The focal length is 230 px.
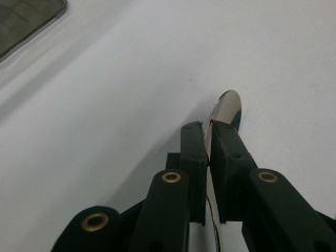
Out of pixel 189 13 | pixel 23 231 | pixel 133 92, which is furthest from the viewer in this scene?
pixel 189 13

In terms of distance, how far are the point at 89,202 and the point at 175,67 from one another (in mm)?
91

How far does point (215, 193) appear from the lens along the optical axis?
0.274ft

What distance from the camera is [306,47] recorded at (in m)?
0.15

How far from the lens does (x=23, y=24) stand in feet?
0.46

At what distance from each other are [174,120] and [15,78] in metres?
0.10

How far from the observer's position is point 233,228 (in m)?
0.09

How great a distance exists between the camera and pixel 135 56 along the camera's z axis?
5.82 inches

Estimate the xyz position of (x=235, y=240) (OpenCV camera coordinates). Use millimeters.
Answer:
(28, 46, 90)

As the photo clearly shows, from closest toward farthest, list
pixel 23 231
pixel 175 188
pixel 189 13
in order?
1. pixel 175 188
2. pixel 23 231
3. pixel 189 13

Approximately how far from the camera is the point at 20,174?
12.0 cm

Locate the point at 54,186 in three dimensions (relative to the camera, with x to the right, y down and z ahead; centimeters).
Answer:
(-5.6, 3.0, 11.8)

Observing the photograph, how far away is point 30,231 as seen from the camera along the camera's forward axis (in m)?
0.11

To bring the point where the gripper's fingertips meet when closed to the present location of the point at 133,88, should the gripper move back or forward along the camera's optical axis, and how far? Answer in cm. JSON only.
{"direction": "forward", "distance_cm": 2.7}

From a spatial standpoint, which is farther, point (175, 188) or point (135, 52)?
point (135, 52)

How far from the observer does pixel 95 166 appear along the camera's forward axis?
0.400ft

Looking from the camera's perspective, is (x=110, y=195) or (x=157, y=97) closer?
(x=110, y=195)

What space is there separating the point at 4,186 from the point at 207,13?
0.16 m

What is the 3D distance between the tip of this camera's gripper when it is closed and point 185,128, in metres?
0.02

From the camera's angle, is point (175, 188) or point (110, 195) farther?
point (110, 195)

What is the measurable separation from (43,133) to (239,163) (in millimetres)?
106

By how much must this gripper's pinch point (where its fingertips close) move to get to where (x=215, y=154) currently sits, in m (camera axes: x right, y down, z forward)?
(0.001, 0.004, -0.025)

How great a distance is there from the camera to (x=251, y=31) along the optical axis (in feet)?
0.52

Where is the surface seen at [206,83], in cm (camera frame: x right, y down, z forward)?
(2.4, -2.7, 14.1)

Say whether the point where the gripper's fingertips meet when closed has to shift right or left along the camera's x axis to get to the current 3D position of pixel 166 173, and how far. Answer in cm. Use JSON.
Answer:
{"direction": "left", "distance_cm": 1.8}

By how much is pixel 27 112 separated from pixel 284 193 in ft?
0.44

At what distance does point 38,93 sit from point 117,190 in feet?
0.24
